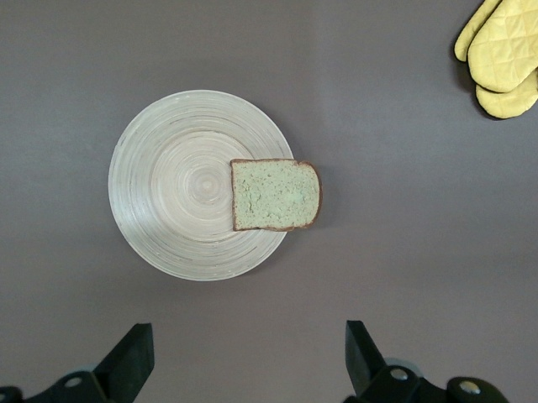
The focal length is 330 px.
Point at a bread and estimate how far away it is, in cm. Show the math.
Pixel: (277, 192)
Edges: (233, 194), (321, 194)
Span in the image = 321 - 233 = 88 px
Actual span ~ 14.1 cm
Depth = focal length * actual span / span in the image = 330 * 14.1 / 88 = 52.9 cm
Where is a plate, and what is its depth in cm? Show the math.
Pixel: (169, 174)
Edges: (189, 278), (208, 90)
Span in the image = sqrt((208 - 189)**2 + (278 - 90)**2) = 189 px
Actual span ~ 30.2 cm
Depth = focal length * actual span / span in the image = 330 * 30.2 / 189 = 52.7 cm
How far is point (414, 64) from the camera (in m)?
0.527
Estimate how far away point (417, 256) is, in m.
0.555
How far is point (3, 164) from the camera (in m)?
0.552
